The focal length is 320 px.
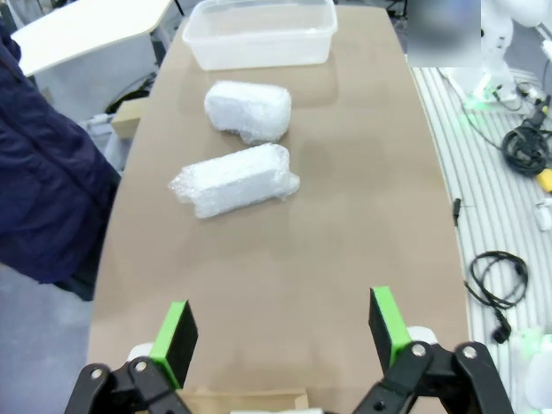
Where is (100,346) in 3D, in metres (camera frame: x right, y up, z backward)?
(-0.282, -0.223, -0.430)

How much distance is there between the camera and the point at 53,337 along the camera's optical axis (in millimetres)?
1370

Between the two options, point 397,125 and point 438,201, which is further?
point 397,125

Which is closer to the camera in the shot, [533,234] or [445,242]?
[445,242]

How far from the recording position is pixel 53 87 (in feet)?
7.428

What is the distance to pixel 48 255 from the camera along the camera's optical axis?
1.799ft

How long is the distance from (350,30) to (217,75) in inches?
14.19

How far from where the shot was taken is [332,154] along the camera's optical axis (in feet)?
1.820

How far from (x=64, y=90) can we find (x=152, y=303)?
8.669ft

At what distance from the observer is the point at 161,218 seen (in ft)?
1.726

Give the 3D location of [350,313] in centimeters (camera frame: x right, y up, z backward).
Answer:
(10.6, -15.0, -43.0)

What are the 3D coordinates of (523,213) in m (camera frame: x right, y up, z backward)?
(0.587, -0.013, -0.607)

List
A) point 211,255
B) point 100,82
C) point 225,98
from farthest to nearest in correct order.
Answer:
point 100,82 → point 225,98 → point 211,255

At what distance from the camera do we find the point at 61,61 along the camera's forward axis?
86.9cm

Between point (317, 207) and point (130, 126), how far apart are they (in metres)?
1.463

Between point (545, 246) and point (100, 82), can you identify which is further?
point (100, 82)

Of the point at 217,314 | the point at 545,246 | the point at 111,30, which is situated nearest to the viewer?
the point at 217,314

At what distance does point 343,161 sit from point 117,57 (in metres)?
2.564

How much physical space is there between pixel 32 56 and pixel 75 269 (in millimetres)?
980

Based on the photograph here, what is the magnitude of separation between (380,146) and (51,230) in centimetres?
66.1

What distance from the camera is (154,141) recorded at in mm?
608

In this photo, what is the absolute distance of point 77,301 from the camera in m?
1.458

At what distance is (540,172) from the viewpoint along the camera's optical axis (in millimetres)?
620
